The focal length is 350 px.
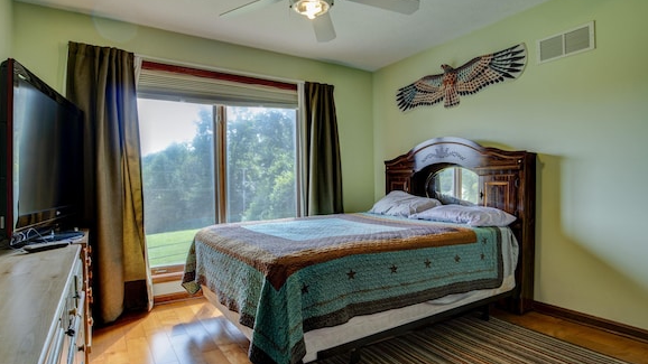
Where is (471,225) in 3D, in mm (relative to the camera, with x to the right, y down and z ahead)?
(1175, 349, 2794)

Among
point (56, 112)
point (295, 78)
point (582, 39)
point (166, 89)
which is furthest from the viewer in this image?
point (295, 78)

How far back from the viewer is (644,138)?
2.38 meters

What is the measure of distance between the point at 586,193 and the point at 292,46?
9.87ft

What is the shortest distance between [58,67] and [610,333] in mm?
4714

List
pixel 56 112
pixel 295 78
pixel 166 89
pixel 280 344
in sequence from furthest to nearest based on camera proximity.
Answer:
pixel 295 78 → pixel 166 89 → pixel 56 112 → pixel 280 344

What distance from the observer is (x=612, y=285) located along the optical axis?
8.27 feet

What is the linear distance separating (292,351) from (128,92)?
2629mm

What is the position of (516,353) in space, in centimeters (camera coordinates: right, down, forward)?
(123, 109, 222)

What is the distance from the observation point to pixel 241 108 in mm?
3818

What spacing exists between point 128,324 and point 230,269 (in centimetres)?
138

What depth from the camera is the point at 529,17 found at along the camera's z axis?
2998mm

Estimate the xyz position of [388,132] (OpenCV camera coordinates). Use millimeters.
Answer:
(821, -626, 4490)

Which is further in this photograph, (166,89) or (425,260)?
(166,89)

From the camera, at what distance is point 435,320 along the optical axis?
7.72 feet

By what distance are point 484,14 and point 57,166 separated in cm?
347

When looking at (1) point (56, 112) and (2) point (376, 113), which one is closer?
(1) point (56, 112)

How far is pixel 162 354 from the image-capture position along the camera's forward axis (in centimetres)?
233

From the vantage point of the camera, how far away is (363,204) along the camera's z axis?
4.66 m

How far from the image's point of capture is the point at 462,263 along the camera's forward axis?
8.11 ft

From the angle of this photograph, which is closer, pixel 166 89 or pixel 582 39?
pixel 582 39

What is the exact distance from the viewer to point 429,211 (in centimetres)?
326

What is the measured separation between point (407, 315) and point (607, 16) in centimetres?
257
